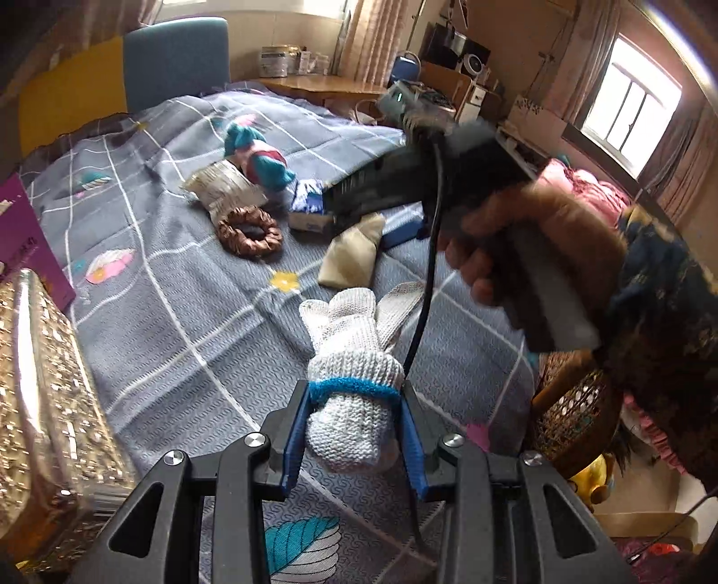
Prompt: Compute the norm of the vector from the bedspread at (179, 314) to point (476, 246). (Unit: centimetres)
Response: A string stretched from the bedspread at (179, 314) to point (476, 246) would measure 23.2 centimetres.

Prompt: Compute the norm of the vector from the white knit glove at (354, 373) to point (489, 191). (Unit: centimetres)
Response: A string stretched from the white knit glove at (354, 373) to point (489, 191) would measure 11.7 centimetres.

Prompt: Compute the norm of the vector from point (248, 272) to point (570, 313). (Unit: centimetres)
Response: A string stretched from point (248, 272) to point (570, 313) would measure 25.3 centimetres.

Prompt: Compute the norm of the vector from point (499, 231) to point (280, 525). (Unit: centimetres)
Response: A string stretched from point (499, 231) to point (280, 525) would measure 21.9 centimetres.

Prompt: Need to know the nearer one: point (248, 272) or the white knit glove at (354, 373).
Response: Of point (248, 272) and the white knit glove at (354, 373), the lower depth value goes to the white knit glove at (354, 373).

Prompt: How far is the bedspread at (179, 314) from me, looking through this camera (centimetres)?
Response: The camera sees the bedspread at (179, 314) at a depth of 20.3 centimetres.

